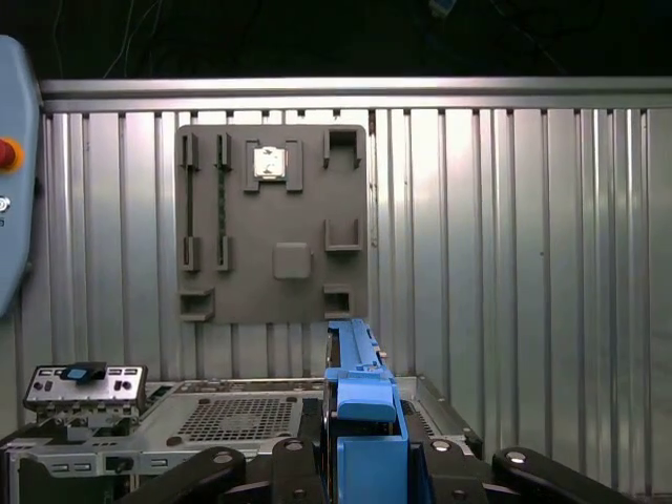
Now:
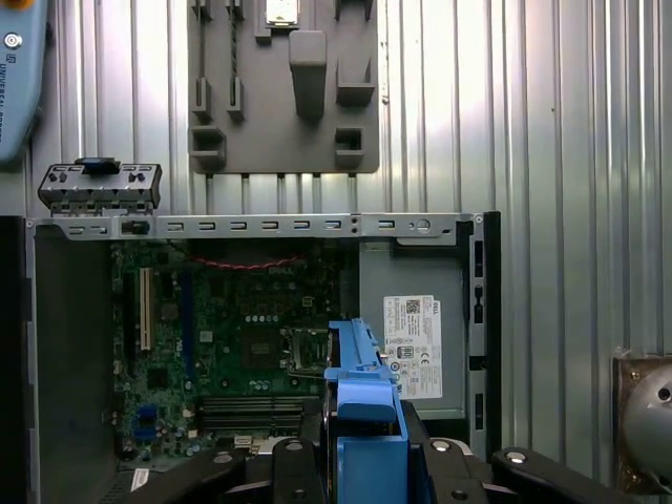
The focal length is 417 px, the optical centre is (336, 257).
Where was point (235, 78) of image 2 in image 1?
[223, 237]
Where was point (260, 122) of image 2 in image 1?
[249, 272]
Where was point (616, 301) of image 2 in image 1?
[604, 442]
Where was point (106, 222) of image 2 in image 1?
[90, 459]
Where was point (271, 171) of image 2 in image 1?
[259, 322]
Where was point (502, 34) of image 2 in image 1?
[491, 176]
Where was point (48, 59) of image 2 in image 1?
[37, 209]
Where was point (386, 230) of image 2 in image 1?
hidden
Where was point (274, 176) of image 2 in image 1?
[263, 326]
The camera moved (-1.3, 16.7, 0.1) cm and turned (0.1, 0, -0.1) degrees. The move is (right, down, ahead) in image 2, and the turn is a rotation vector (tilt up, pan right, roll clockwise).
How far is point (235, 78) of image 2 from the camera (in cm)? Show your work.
Match in image 1: (223, 237)
Lens distortion: small
Corrected for the turn = (223, 237) rotated by (-0.1, 0, 0.1) degrees = (223, 238)
Parallax in y = 238 − 78 = 160 px
Pixels from centre = 238 − 257 = -19 px
Depth = (focal length × move down − pixels from centre × move ahead) / parallax = (417 × 16.7 − (-19) × 0.1) / 160 = (6963.9 − (-1.9)) / 160 = 6965.8 / 160 = 43.5 cm
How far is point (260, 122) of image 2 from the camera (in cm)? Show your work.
Match in image 1: (249, 272)
Lens distortion: small
Corrected for the turn = (249, 272) rotated by (-0.1, 0, 0.1) degrees = (249, 273)
Parallax in y = 273 − 122 = 151 px
Pixels from centre = 273 − 257 = 16 px
Depth = (focal length × move down − pixels from centre × move ahead) / parallax = (417 × 16.7 − 16 × 0.1) / 151 = (6963.9 − 1.6) / 151 = 6962.3 / 151 = 46.1 cm
